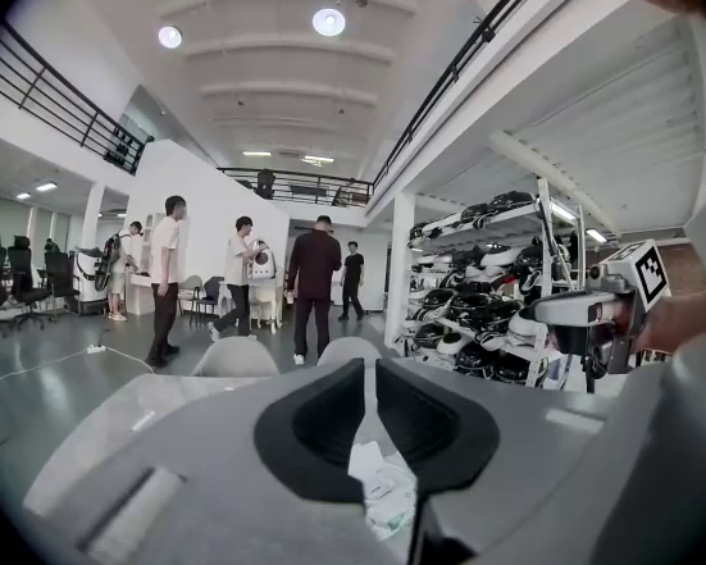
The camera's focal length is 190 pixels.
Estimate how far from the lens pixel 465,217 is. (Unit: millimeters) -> Around 1477mm.
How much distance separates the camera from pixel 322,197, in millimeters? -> Depth: 5440mm.
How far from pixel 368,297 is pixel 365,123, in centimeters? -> The distance is about 586.2cm.
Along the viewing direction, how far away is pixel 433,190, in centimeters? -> 306.2cm, roughly.
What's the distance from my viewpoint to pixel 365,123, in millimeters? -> The camera is 5299mm from pixel 365,123.
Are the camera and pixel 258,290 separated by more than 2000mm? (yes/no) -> Yes.
